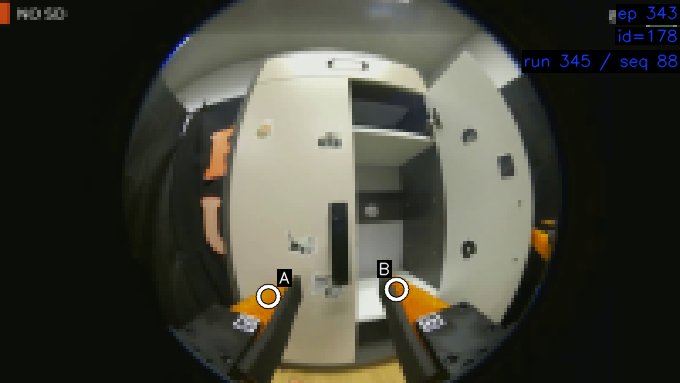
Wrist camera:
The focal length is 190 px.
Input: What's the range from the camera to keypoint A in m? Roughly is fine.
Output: 0.10 metres.
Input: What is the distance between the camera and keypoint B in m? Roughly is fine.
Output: 0.11 metres.
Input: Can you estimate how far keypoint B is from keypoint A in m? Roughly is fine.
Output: 0.09 metres.
